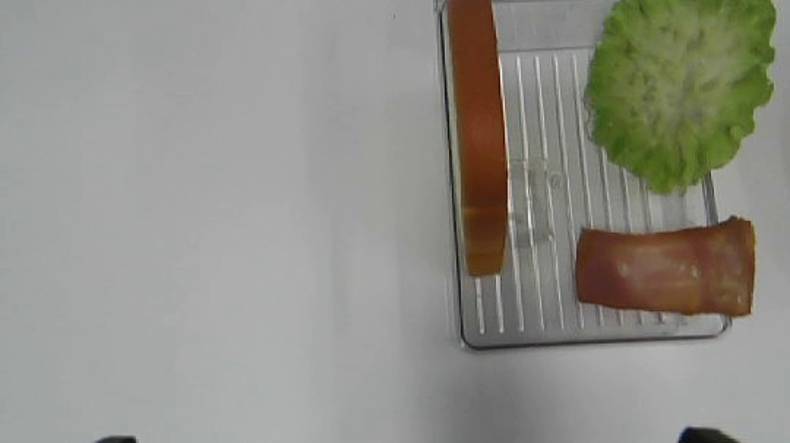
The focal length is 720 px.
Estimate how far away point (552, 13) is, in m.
0.401
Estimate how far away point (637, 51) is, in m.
0.394
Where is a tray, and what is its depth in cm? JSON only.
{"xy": [563, 186], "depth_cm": 41.6}
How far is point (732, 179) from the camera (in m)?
0.420
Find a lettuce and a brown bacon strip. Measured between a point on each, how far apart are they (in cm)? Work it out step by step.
Lettuce: at (683, 54), depth ≈ 37.5 cm
Brown bacon strip: at (691, 271), depth ≈ 37.7 cm
Gap across the image ≈ 11.2 cm
Depth gap = 37.7 − 37.5 = 0.2 cm
Total distance = √(gap across the image² + depth gap²) = √(11.2² + 0.2²) = 11.2 cm
